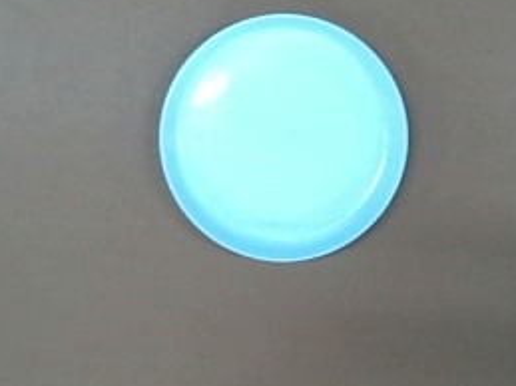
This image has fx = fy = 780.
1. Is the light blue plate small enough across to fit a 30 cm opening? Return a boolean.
True
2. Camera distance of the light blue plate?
59.4 cm
